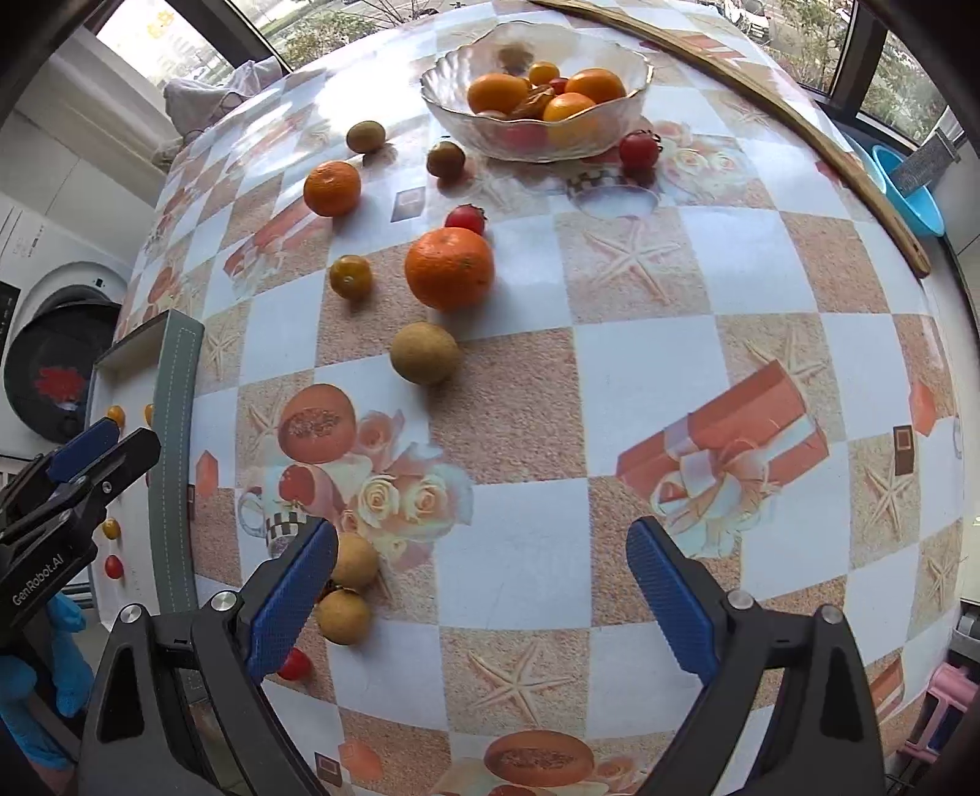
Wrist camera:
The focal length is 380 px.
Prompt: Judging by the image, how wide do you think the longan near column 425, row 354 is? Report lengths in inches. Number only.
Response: 1

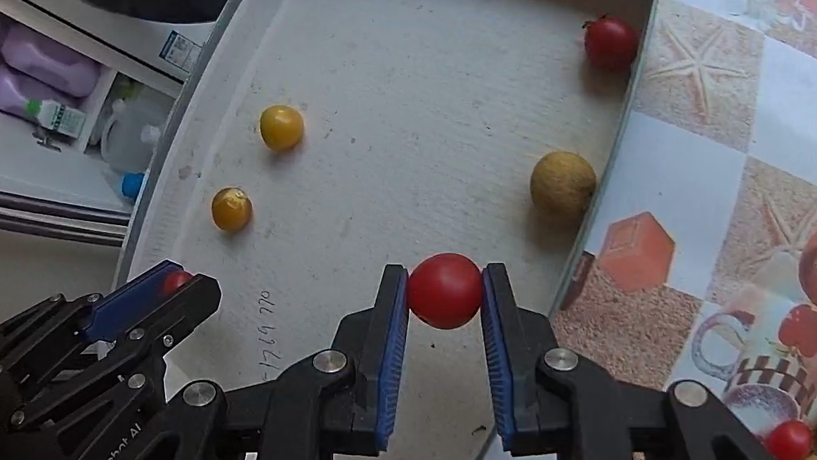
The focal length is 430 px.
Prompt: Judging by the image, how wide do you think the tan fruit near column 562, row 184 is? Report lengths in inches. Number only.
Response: 1

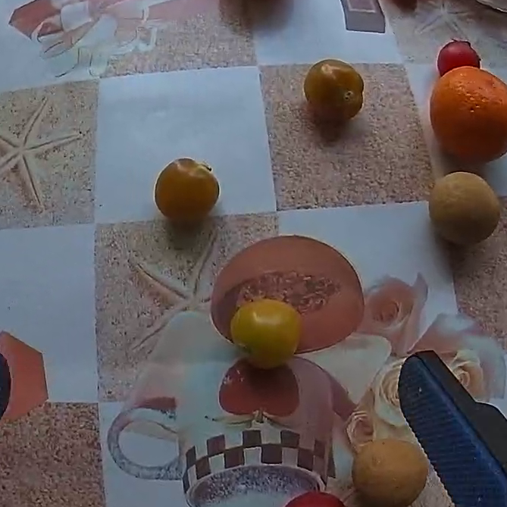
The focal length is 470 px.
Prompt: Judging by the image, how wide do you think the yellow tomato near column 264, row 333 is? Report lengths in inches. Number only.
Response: 1

